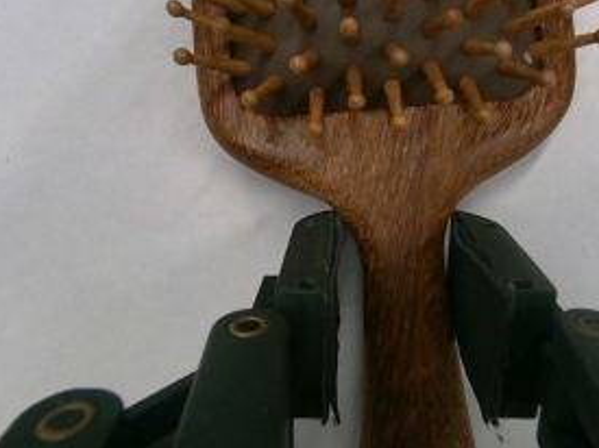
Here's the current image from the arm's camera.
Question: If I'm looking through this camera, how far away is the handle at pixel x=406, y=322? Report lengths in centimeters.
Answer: 8.3 cm

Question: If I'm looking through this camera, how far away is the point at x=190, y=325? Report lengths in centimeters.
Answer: 11.2 cm

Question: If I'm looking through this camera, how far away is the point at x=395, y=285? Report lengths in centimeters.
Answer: 8.4 cm

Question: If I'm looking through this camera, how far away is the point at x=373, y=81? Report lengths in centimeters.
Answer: 8.2 cm

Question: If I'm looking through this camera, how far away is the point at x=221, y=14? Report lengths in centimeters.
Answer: 8.5 cm

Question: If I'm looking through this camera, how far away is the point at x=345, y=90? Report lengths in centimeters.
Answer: 8.3 cm

